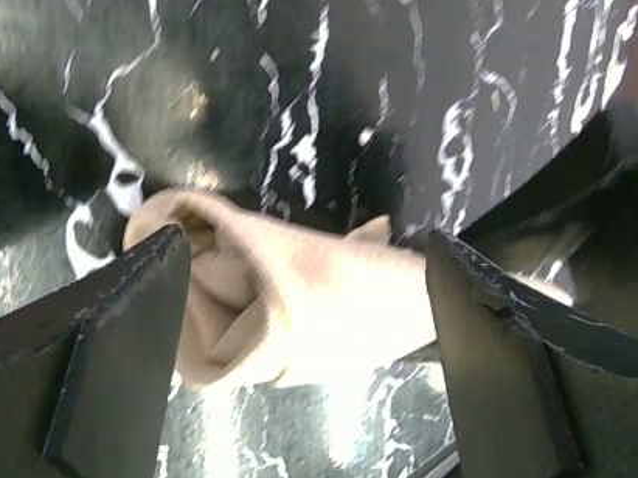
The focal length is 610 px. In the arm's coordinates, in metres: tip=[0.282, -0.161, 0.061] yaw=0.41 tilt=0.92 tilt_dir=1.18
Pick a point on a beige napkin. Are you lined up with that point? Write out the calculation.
Beige napkin: pixel (294, 304)
Spot straight below the gripper: (244, 213)
Offset right in the image ≈ 0.003 m
Offset up in the image ≈ -0.022 m
Image right, in the arm's axes = (cos(yaw), sin(yaw)) = (cos(0.41), sin(0.41)) = (0.917, 0.399)
Image up, in the arm's axes = (-sin(yaw), cos(yaw)) = (-0.399, 0.917)
Move = offset right × image right + offset up × image up = 0.003 × (0.917, 0.399) + (-0.022) × (-0.399, 0.917) = (0.012, -0.019) m
Goal = tip + move = (0.282, -0.161) + (0.012, -0.019) = (0.294, -0.180) m
Length of the move = √(0.012² + (-0.019)²) = 0.022 m
Lined up (within 0.02 m)? 0.022 ≥ 0.02, so no
